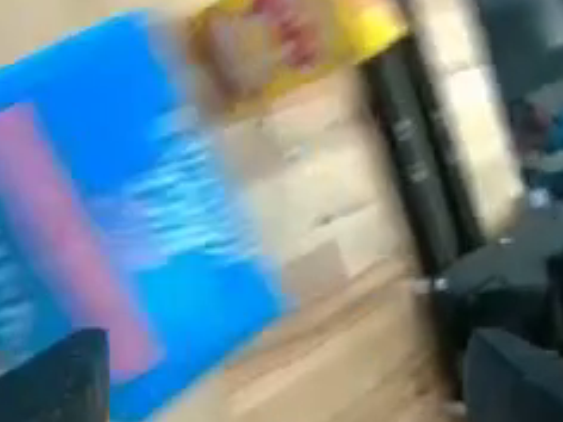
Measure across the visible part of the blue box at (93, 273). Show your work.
Real span ~ 8.2 cm
Edges: (0, 70), (156, 408)
Span in pixels = sqrt((156 - 0)**2 + (408 - 70)**2) = 372 px
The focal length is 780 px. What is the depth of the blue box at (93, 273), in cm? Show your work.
Distance = focal length * real span / span in pixels = 780 * 8.2 / 372 = 17.2 cm
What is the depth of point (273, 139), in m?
0.552
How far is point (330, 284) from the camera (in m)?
0.568
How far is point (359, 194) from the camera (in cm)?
60.2
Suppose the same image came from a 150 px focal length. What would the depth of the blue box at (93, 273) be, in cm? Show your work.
Distance = focal length * real span / span in pixels = 150 * 8.2 / 372 = 3.3 cm
